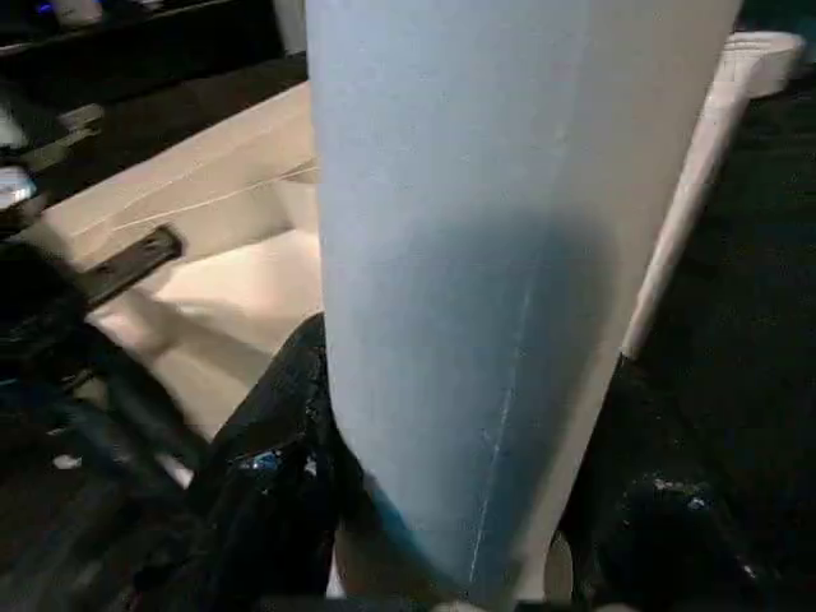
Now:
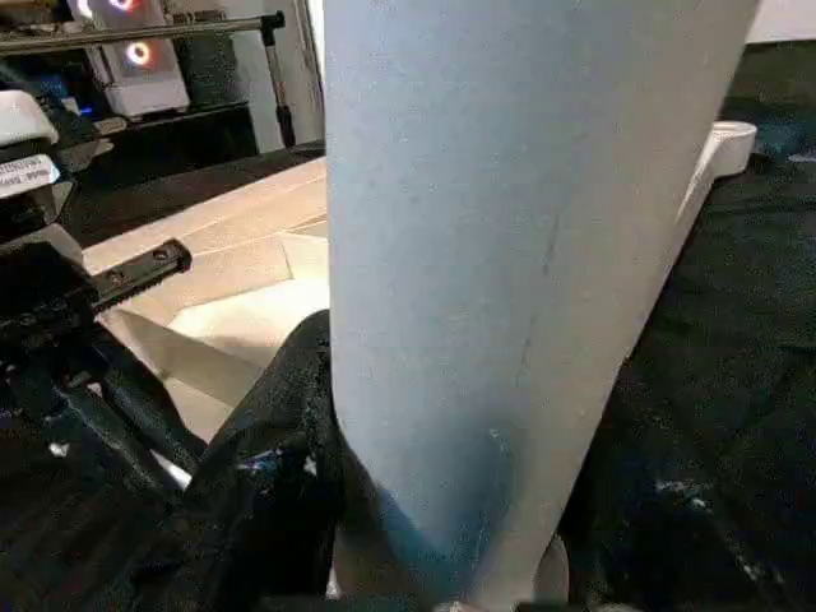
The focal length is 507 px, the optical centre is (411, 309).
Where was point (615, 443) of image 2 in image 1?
on the gripper
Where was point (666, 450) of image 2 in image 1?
on the gripper
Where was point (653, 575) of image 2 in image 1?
on the gripper
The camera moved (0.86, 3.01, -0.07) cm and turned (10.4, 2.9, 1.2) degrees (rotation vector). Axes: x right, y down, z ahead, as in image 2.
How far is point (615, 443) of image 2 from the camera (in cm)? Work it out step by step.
Match in image 1: it moves with the camera, so can't triangulate
Depth ≈ 6.8 cm
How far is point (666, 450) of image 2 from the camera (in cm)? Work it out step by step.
Match in image 1: it moves with the camera, so can't triangulate
Depth ≈ 6.2 cm
